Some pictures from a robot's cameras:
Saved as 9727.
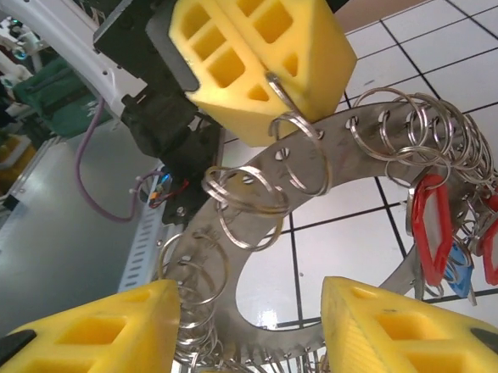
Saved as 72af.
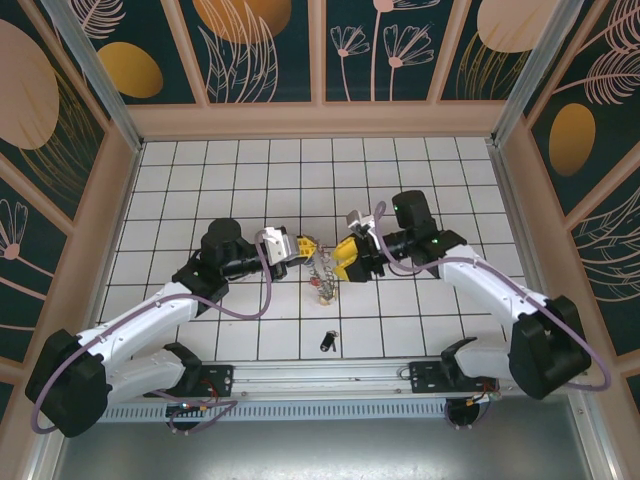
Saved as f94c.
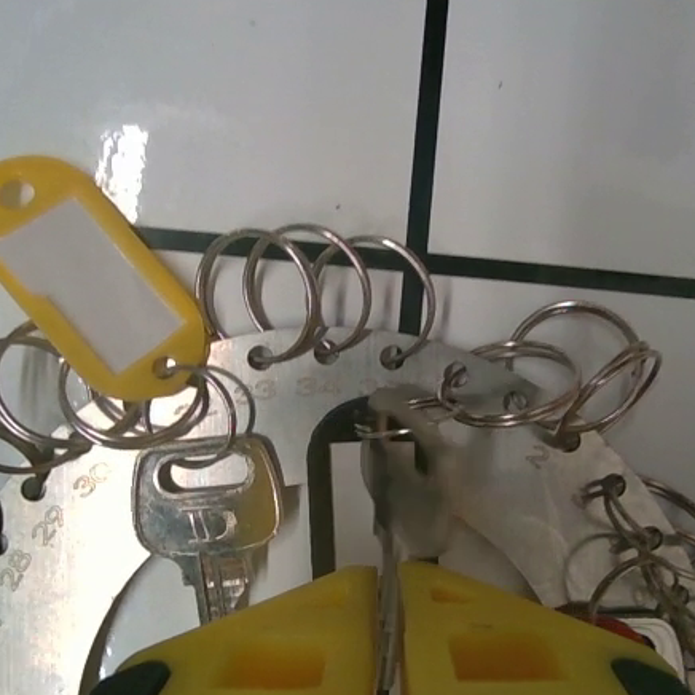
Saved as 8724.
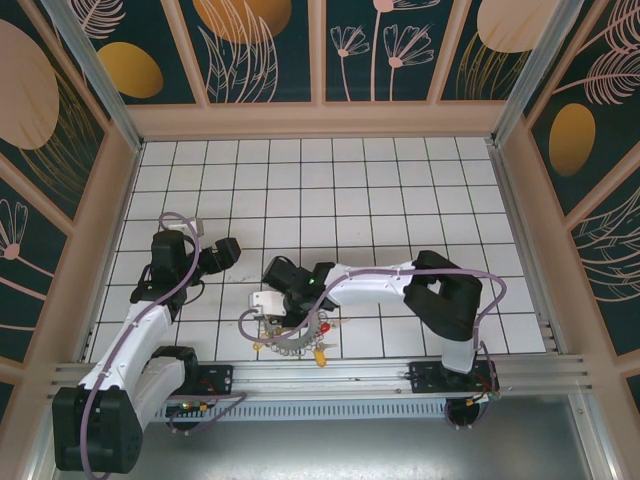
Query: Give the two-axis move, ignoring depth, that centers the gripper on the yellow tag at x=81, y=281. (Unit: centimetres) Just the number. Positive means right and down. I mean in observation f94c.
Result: [-5.2, -3.7]
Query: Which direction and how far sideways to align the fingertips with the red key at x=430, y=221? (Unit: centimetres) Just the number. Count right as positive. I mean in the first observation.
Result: 6.0
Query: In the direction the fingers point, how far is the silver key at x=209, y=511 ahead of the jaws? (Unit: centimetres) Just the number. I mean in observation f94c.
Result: 2.0
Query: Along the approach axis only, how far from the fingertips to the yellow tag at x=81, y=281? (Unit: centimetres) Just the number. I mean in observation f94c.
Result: 3.4
